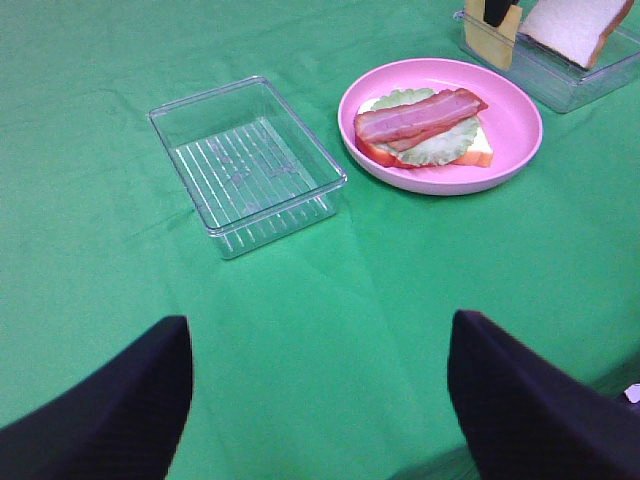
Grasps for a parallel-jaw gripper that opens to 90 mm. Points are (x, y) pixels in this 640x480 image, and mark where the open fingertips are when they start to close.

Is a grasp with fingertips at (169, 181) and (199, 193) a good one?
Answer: No

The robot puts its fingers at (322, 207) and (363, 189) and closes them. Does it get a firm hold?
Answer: No

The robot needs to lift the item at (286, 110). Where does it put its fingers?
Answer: [[173, 198], [200, 189]]

